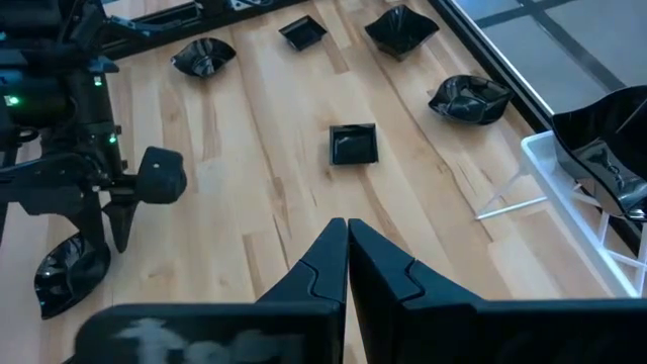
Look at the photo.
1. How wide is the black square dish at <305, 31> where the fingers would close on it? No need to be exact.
6 centimetres
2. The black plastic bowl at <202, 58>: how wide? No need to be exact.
8 centimetres
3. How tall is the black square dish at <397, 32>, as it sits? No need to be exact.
3 centimetres
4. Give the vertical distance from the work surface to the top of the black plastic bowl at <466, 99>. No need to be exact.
3 centimetres
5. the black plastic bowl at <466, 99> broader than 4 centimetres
Yes
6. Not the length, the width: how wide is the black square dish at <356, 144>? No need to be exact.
6 centimetres
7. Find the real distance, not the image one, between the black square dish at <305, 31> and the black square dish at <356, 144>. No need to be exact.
24 centimetres
